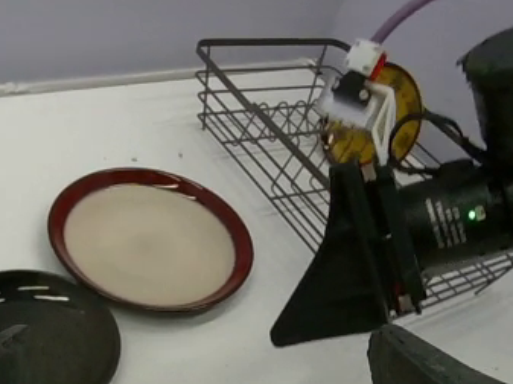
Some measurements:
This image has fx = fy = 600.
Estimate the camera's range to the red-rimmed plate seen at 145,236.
Its depth is about 23.7 in.
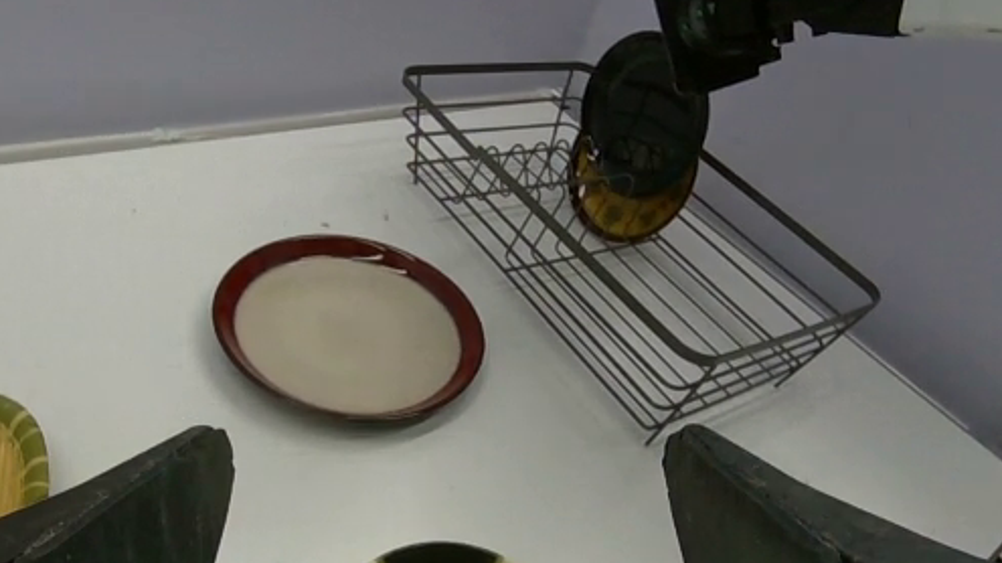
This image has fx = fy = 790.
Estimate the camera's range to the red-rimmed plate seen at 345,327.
Its depth is about 23.9 in.
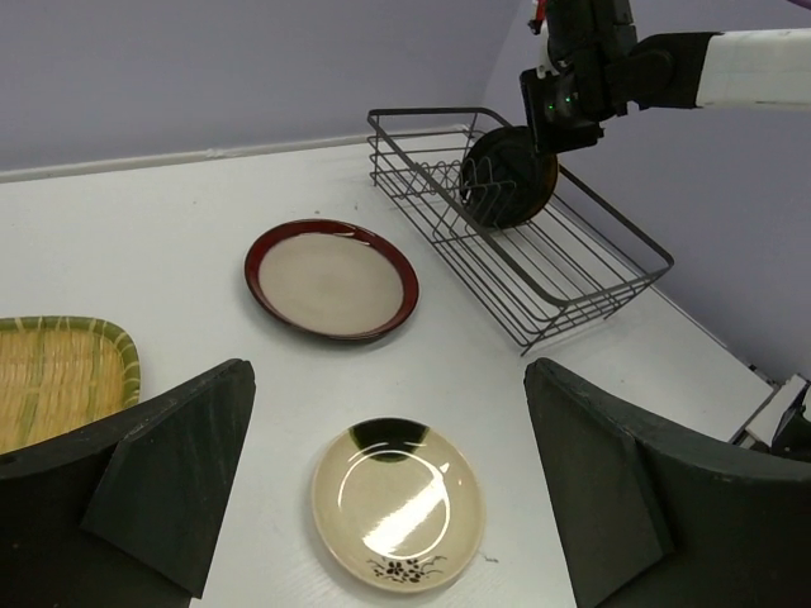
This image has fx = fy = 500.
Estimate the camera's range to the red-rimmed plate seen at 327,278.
Its depth is about 23.4 in.
